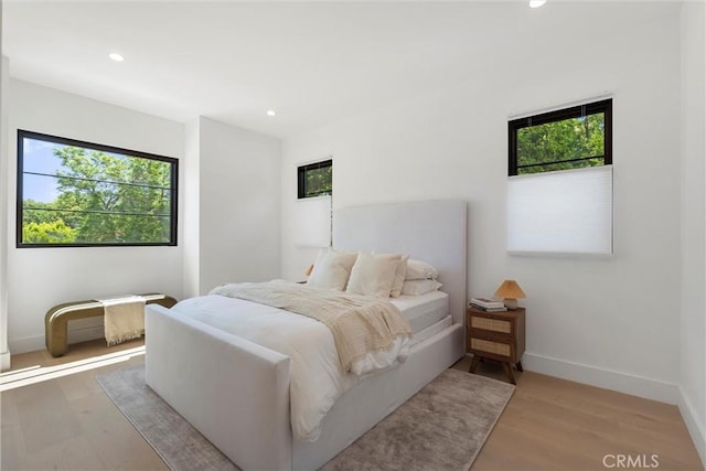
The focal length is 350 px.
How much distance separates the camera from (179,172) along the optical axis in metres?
4.68

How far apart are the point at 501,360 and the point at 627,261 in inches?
47.4

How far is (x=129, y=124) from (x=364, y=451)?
434 centimetres

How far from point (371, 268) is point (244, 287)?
1100 mm

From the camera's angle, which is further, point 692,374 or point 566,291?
point 566,291

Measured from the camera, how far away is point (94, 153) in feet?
13.1

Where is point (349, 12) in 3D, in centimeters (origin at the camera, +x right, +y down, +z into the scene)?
(-3, -158, 247)

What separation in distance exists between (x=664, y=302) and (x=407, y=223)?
2.15 metres

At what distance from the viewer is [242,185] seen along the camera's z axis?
4863 millimetres

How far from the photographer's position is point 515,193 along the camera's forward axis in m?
3.12

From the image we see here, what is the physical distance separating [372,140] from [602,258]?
262 centimetres

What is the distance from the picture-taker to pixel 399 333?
2.38 metres

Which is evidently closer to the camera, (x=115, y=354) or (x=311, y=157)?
(x=115, y=354)

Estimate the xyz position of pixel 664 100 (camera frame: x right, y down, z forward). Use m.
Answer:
(2.26, -0.97, 2.53)

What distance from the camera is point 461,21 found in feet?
8.39

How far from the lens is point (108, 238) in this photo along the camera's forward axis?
4078mm

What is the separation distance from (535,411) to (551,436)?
27 centimetres

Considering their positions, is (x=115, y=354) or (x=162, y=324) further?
(x=115, y=354)

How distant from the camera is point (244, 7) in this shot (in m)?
2.42

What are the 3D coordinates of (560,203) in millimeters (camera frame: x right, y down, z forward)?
(1715, -264, 2879)

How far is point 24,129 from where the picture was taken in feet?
11.4

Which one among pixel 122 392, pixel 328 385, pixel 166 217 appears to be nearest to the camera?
pixel 328 385

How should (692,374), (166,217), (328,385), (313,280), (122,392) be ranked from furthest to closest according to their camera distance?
(166,217) > (313,280) > (122,392) > (692,374) > (328,385)
